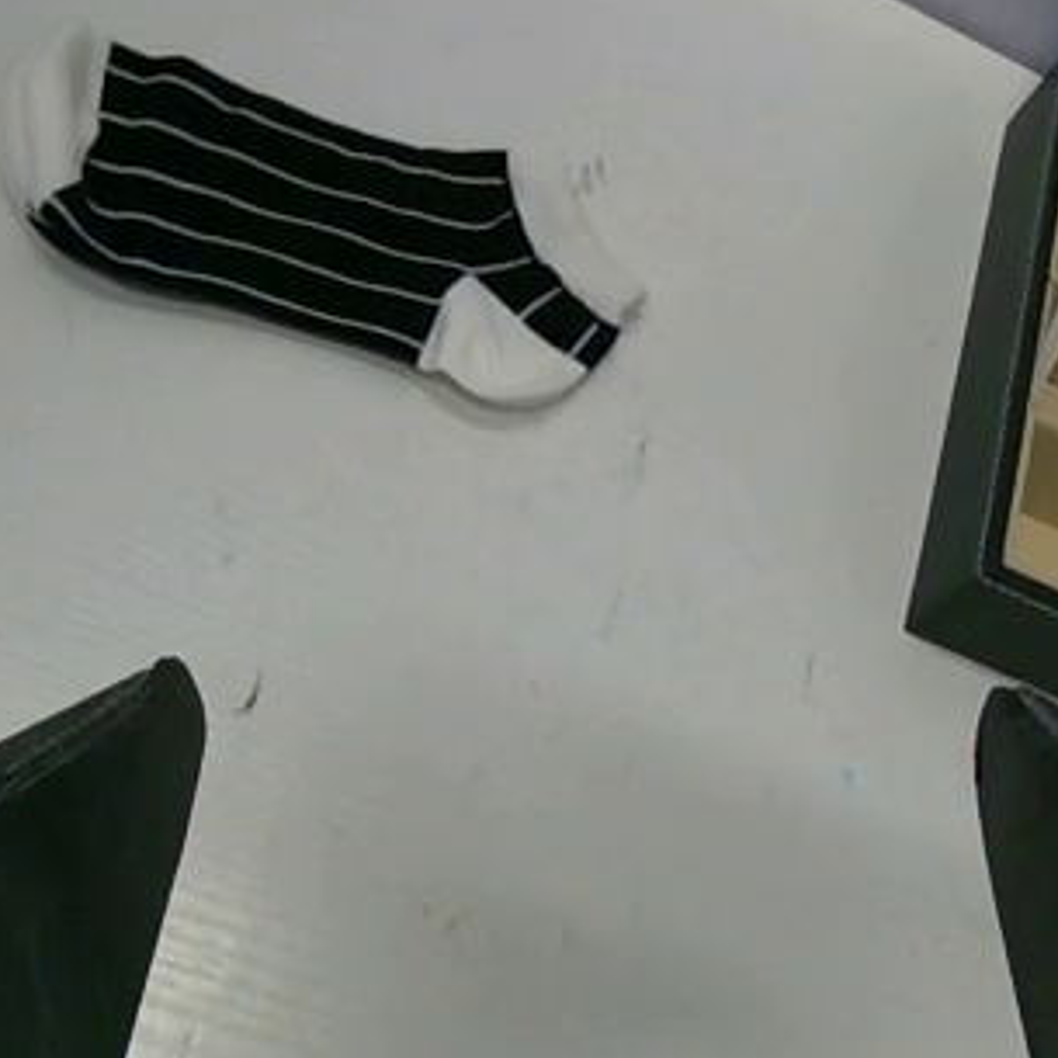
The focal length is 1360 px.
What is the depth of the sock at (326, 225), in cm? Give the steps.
Actual span ≈ 19.3 cm
Edge pixels: (4, 142), (635, 305)
Apparent span = √((635 - 4)² + (305 - 142)²) = 652 px
Depth = focal length × actual span / apparent span = 1360 × 19.3 / 652 = 40.3 cm
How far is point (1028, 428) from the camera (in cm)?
43.3
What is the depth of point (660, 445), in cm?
43.6
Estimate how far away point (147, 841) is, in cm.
13.4
